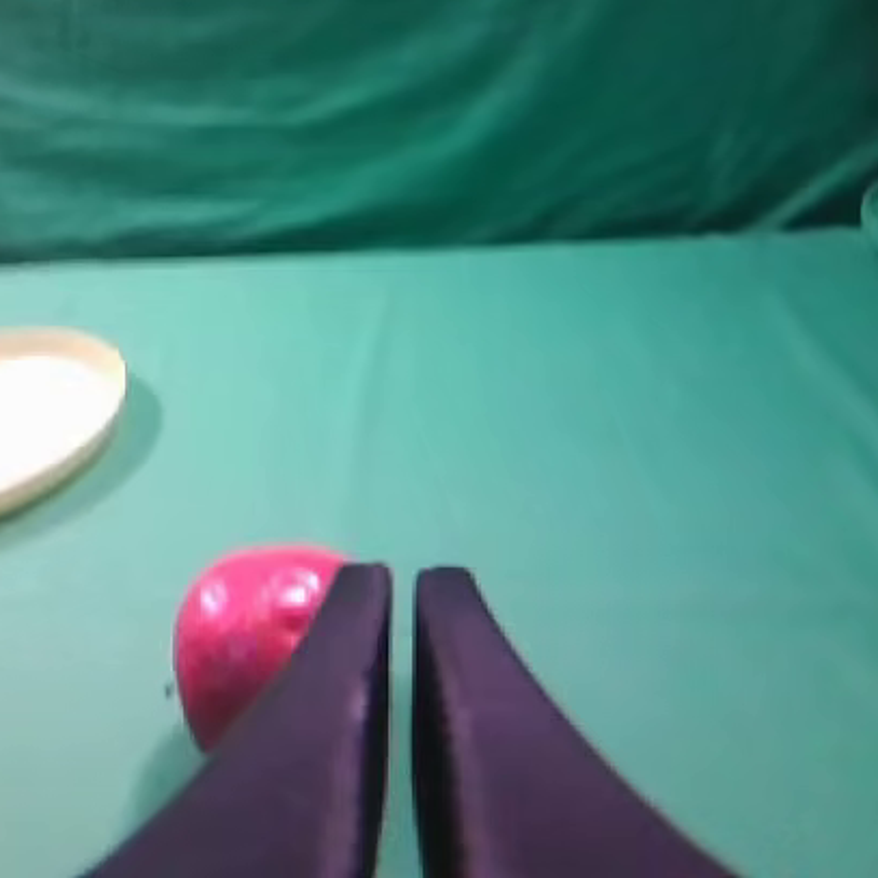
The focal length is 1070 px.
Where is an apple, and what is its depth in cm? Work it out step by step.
Position in the image: (247, 639)
Edge pixels: (179, 697), (299, 547)
Span in pixels = sqrt((299 - 179)^2 + (697 - 547)^2) = 192 px
Actual span ≈ 6.4 cm
Depth = focal length * actual span / span in pixels = 1070 * 6.4 / 192 = 35.7 cm
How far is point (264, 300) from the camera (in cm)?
72.6
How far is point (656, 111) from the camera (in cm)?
72.7
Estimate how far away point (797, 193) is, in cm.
74.8
